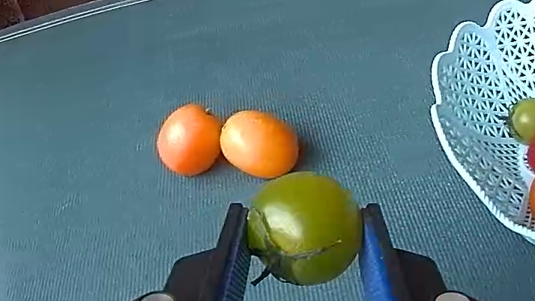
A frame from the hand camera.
Operator: hey which is further back, the green tomato @ (x=303, y=222) or the teal cloth @ (x=7, y=188)
Answer in a sentence.
Robot: The teal cloth is deeper.
Operator: Before the grasp: does the green tomato @ (x=303, y=222) fit within a 1.5 centimeters grip aperture?
Robot: No
